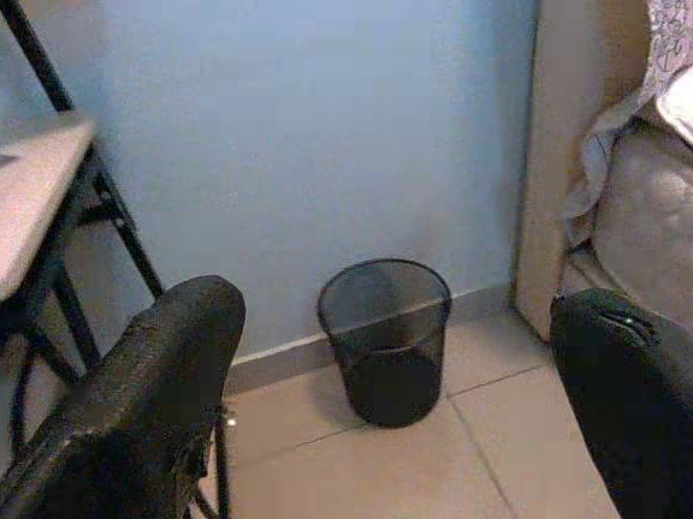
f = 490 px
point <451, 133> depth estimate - 90.6 cm
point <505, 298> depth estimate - 112.7 cm
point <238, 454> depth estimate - 97.5 cm
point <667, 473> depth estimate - 6.5 cm
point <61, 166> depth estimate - 55.8 cm
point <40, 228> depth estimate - 46.8 cm
